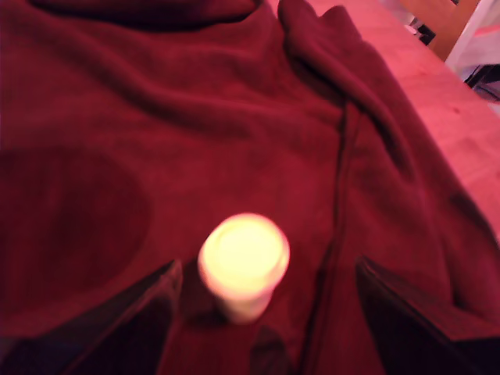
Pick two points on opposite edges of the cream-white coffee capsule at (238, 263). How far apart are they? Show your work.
Actual size: about 3.5 cm
Opposite edges: (203, 244), (276, 285)
Apparent size = sqrt((276 - 203)^2 + (285 - 244)^2) = 84 px
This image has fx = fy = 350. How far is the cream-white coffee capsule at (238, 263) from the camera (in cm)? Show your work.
Depth = focal length * actual size / apparent size = 350 * 3.5 / 84 = 14.6 cm
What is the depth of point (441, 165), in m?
0.285
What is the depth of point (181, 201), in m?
0.198
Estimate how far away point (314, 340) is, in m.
0.163
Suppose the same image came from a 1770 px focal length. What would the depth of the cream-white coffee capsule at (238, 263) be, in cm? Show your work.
Depth = focal length * actual size / apparent size = 1770 * 3.5 / 84 = 73.8 cm
